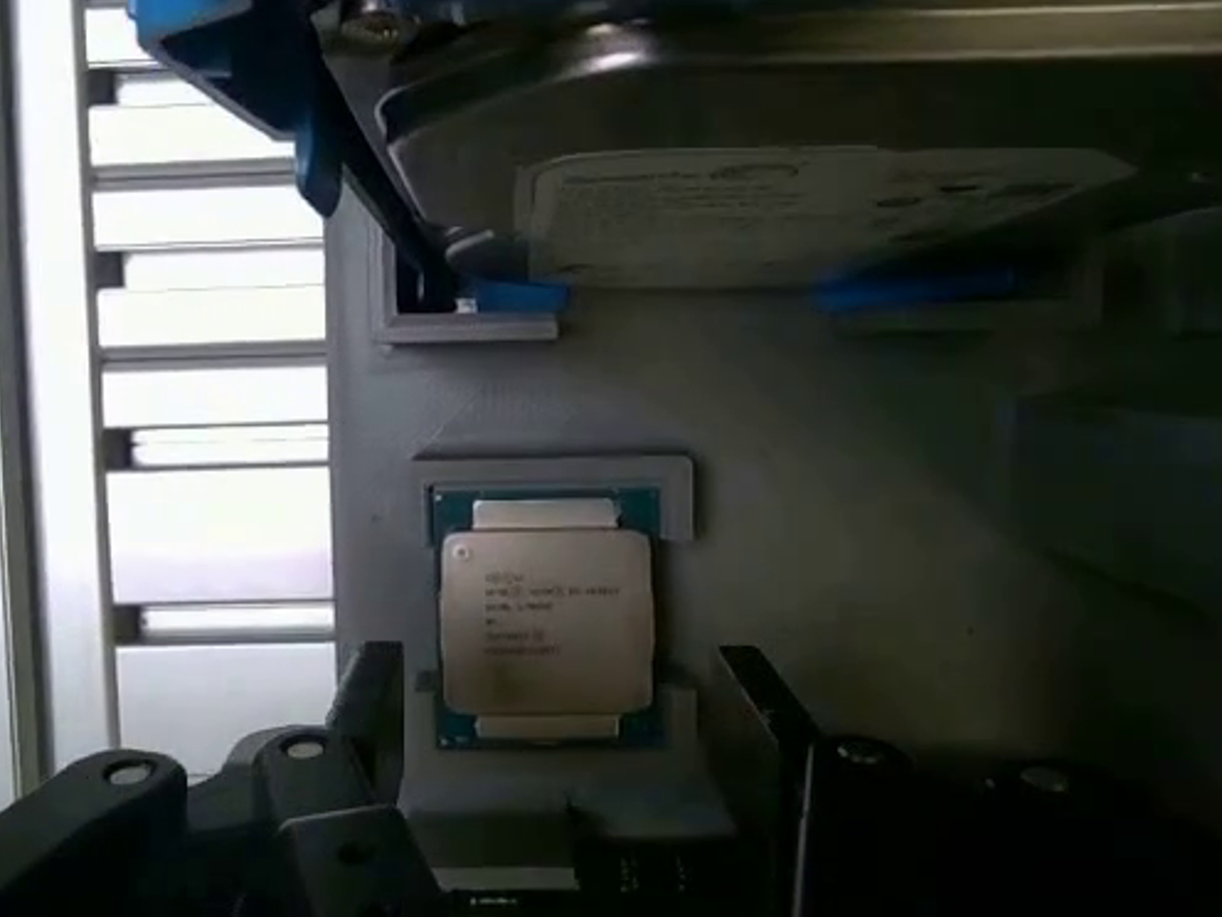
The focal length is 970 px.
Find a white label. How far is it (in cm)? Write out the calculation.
Location: (622, 218)
Edges: (518, 220), (1025, 213)
Span in the image = sqrt((1025 - 518)**2 + (220 - 213)**2) = 507 px
Actual span ~ 6.1 cm
Distance from the camera = focal length * actual span / span in the image = 970 * 6.1 / 507 = 11.7 cm
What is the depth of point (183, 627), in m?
0.220
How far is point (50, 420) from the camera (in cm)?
21.6
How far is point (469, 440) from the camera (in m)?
0.205
